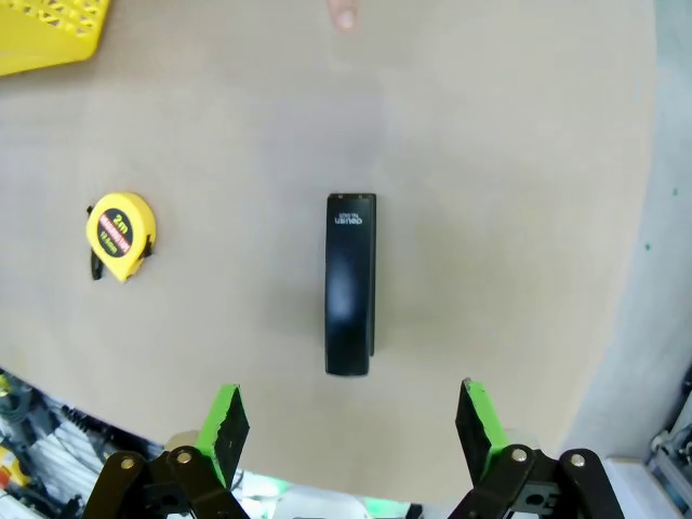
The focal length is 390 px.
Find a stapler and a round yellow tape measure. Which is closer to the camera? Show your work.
Stapler: at (351, 283), depth ≈ 23.8 cm
Round yellow tape measure: at (122, 234), depth ≈ 26.9 cm
Comparison: 23.8 < 26.9
Answer: stapler
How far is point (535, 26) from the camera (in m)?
0.23
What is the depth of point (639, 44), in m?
0.22
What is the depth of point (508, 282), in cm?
27.3
